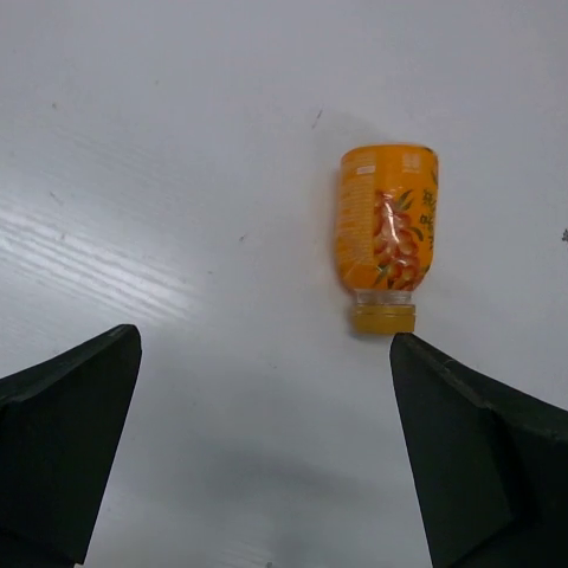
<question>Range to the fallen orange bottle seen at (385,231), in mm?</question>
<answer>274 mm</answer>
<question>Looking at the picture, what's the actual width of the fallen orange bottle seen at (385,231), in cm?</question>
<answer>6.3 cm</answer>
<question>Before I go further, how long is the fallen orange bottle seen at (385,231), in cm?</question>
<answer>11.4 cm</answer>
